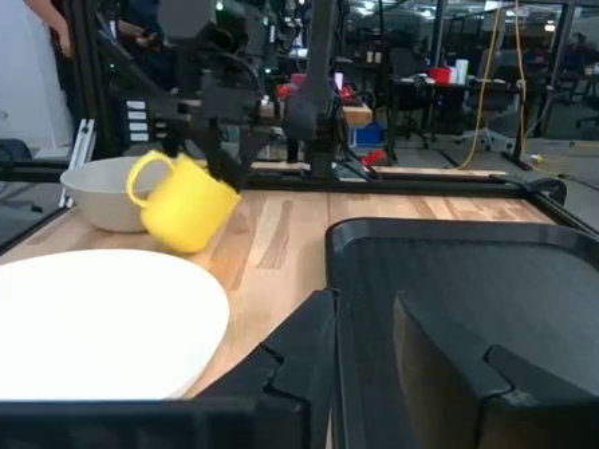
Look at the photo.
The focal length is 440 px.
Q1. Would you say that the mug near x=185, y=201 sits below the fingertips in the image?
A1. no

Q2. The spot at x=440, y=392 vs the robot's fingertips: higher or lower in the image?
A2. lower

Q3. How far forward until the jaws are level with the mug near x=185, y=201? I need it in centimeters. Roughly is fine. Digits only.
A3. 36

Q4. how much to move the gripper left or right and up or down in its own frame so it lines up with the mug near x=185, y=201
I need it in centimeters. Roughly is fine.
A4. left: 17; down: 7

